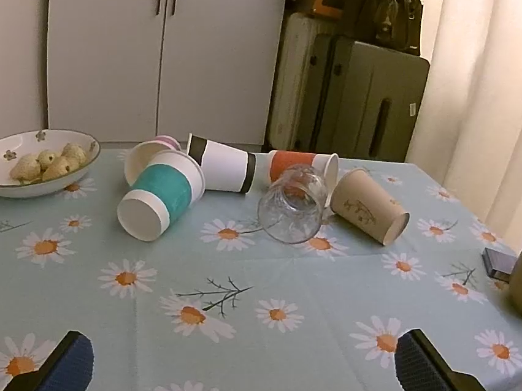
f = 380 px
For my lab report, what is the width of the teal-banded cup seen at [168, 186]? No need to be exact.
6 centimetres
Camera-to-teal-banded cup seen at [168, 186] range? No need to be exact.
39 centimetres
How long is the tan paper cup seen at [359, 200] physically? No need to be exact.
10 centimetres
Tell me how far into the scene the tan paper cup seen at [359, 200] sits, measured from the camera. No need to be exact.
45 centimetres
